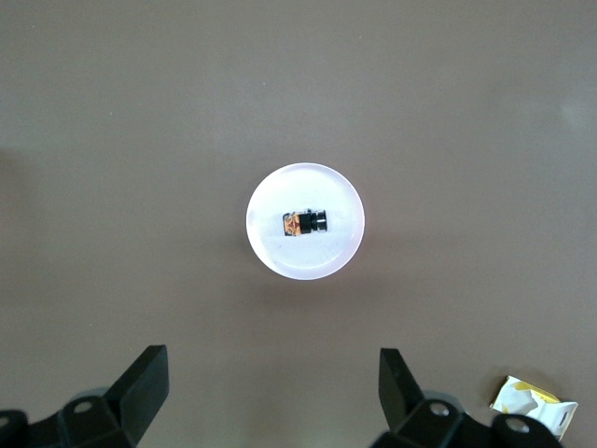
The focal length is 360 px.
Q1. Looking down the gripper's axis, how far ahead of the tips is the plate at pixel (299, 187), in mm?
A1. around 419 millimetres

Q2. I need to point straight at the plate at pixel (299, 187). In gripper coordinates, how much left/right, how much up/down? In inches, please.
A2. 0.5 inches right; 2.8 inches up

